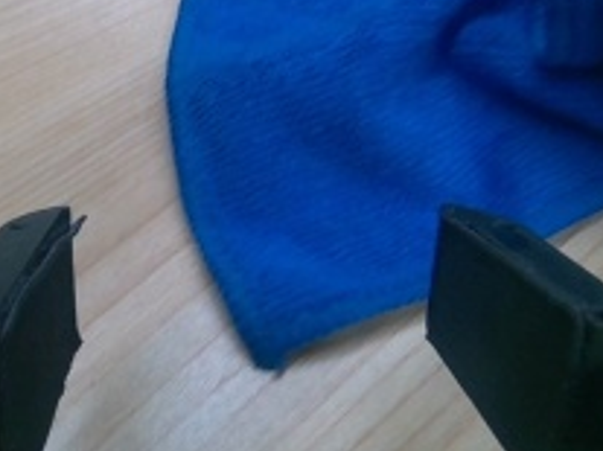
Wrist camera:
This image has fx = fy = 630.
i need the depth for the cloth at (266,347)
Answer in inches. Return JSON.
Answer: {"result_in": 5.1}
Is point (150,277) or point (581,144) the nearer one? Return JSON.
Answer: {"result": "point (150,277)"}
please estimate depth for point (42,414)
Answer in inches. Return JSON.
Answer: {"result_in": 3.0}
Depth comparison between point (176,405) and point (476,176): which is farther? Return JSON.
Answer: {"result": "point (476,176)"}
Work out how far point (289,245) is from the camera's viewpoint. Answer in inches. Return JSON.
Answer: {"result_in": 5.5}
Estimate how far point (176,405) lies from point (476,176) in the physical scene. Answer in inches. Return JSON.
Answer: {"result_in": 3.4}
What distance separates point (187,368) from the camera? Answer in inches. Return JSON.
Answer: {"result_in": 5.0}
